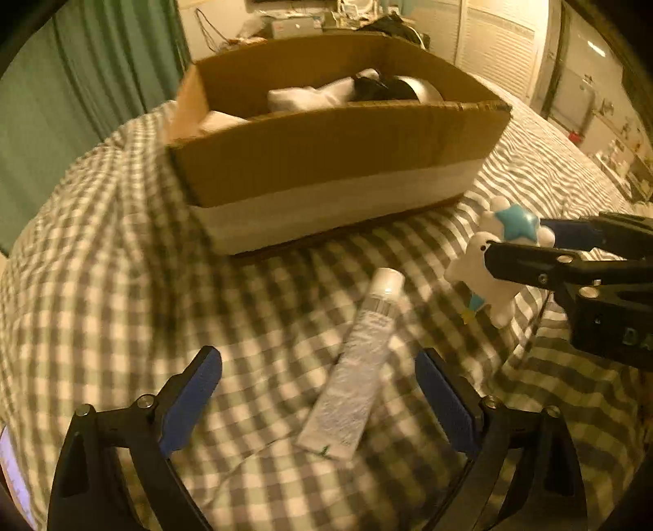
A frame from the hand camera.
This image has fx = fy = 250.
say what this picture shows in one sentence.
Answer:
a gripper's dark jaws reach over a checkered cloth with a white tube and a cardboard box on it, while another dark gripper holds a white and teal toy on the right.
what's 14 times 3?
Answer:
42
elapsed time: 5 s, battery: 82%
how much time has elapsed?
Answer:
5 seconds
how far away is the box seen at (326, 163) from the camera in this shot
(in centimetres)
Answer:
~11.4 centimetres
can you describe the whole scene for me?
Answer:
a checkered cloth covers the surface, with an open cardboard box holding a few items and a white tube lying in front of it. two dark jaws come in from the bottom, and another dark gripper on the right holds a small white toy with teal parts. a green curtain hangs at the back left, and the room behind is cluttered.
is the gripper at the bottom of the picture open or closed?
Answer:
the gripper is open, with its two jaws spread apart.
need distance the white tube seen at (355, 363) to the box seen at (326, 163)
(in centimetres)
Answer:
~10.7 centimetres
